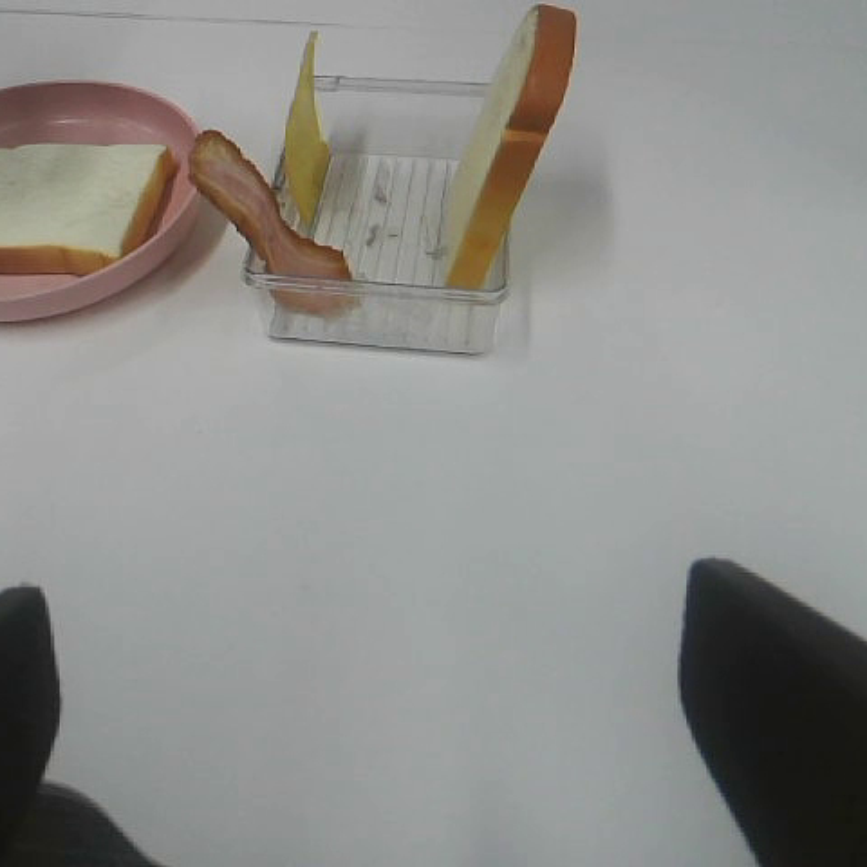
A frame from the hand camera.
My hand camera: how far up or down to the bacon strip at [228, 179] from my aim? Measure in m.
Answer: up by 0.016 meters
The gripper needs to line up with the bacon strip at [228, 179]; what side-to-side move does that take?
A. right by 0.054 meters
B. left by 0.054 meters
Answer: B
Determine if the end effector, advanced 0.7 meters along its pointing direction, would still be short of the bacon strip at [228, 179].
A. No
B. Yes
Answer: A
